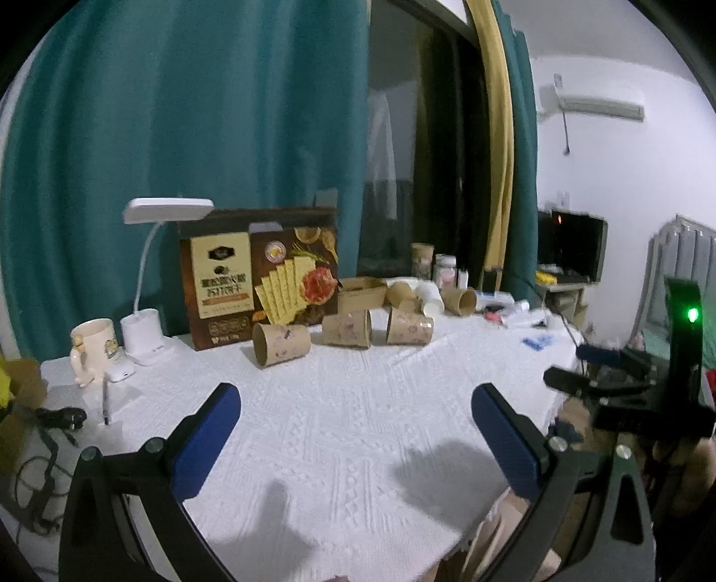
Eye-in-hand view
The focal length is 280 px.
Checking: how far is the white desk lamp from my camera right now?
0.412m
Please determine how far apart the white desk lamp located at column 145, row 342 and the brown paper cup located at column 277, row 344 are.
0.276m
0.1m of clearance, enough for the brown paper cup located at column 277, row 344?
yes
